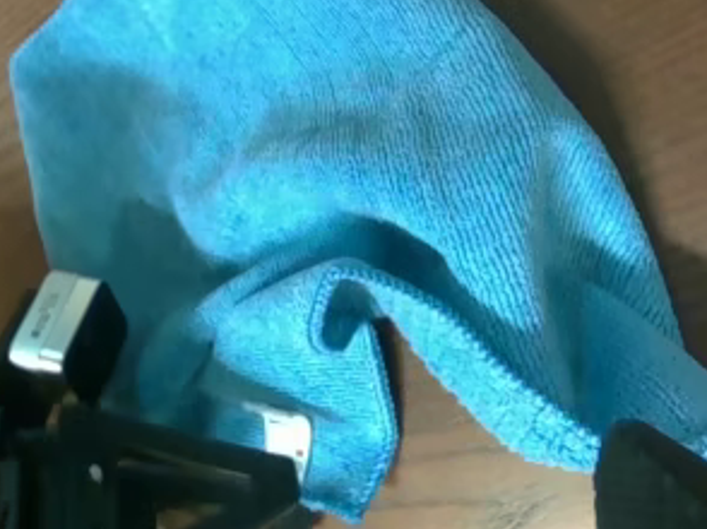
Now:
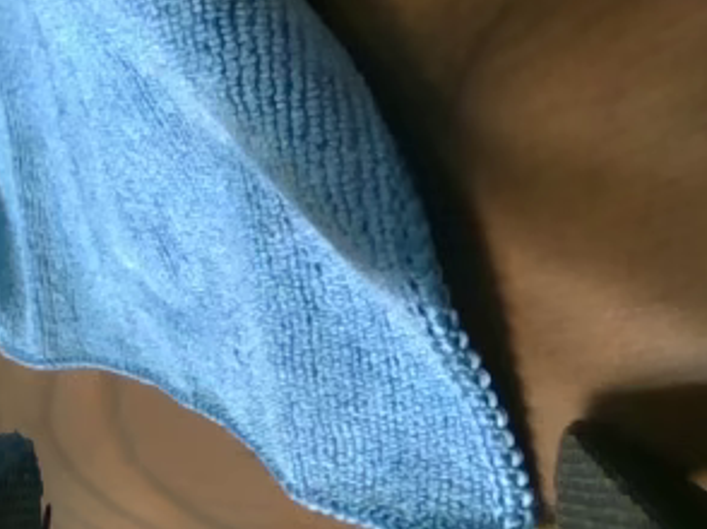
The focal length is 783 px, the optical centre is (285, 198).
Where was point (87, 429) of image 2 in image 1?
out of view
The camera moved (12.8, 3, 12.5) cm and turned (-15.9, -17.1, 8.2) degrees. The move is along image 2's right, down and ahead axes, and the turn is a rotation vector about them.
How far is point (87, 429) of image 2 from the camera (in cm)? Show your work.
In image 1: out of view, so can't triangulate
Depth ≈ 27.2 cm
